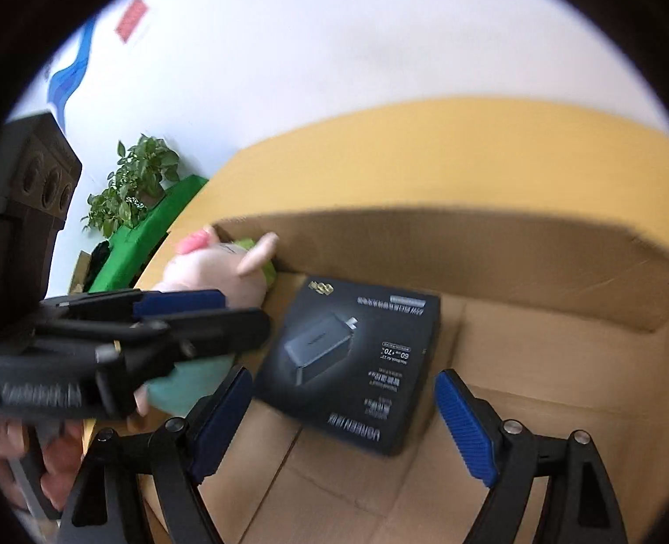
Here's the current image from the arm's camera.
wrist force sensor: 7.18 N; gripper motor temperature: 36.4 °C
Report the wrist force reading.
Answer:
The wrist force sensor reads 7.18 N.
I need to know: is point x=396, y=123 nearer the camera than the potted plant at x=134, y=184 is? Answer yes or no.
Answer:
Yes
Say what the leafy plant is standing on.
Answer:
The leafy plant is on a green-covered surface.
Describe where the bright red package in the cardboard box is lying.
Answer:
The package in the cardboard box is black, not red, and it lies on the bottom of the box next to a pink plush toy.
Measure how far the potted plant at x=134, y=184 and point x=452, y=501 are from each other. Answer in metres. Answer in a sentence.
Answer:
In the real scene, the potted plant at x=134, y=184 and point x=452, y=501 are separated by 1.268 m, point to point.
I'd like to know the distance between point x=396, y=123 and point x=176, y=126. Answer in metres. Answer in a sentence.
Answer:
As the crow flies, point x=396, y=123 to point x=176, y=126 is 0.938 m.
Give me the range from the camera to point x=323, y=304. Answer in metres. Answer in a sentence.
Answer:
Point x=323, y=304 has a depth from the camera of 0.195 m.
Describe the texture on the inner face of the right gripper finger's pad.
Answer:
Fine ridges
